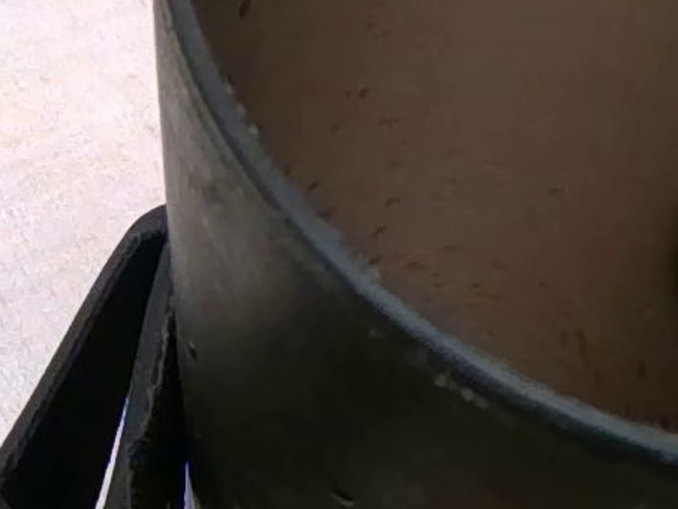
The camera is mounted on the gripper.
camera to the surface at (452, 193) distance pls
Reply in plain English.
=> From the viewpoint of this photo, the surface at (452, 193) is 138 mm away.
Estimate the distance between the camera and the surface at (538, 237). Reply in plain English.
=> The z-distance from the camera to the surface at (538, 237) is 137 mm.
What's the depth of the surface at (377, 208) in this frame? Reply in plain English.
=> The distance between the lens and the surface at (377, 208) is 141 mm.
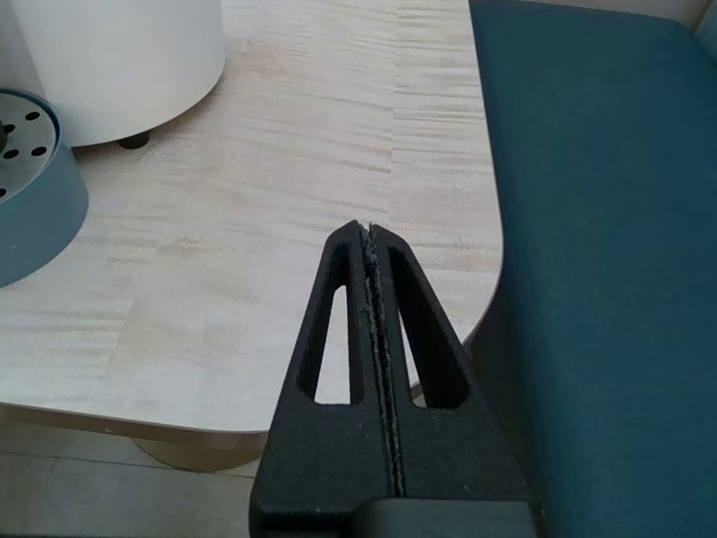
camera to the surface at (704, 506) distance pls
Reply in plain English.
=> From the viewpoint of this photo, the surface at (704, 506) is 551 mm away.
Estimate the distance between the camera and the surface at (248, 208). Reply in plain English.
=> The z-distance from the camera to the surface at (248, 208) is 322 mm.
What's the depth of the surface at (346, 127) in this frame? Reply in plain English.
=> The distance between the lens and the surface at (346, 127) is 382 mm.
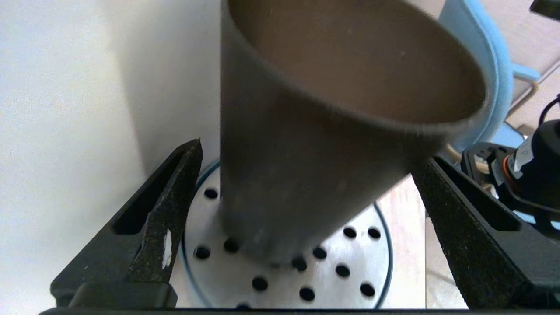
camera to the perforated drip tray seen at (350, 280) distance pls
Reply in plain English.
=> From the viewpoint of this photo, the perforated drip tray seen at (350, 280) is 160 mm away.
Estimate the distance between the camera and the surface at (228, 29). Reply in plain English.
=> The z-distance from the camera to the surface at (228, 29) is 70 mm.
What's the depth of the surface at (464, 221) in this frame? Reply in plain English.
=> The distance between the lens and the surface at (464, 221) is 84 mm.
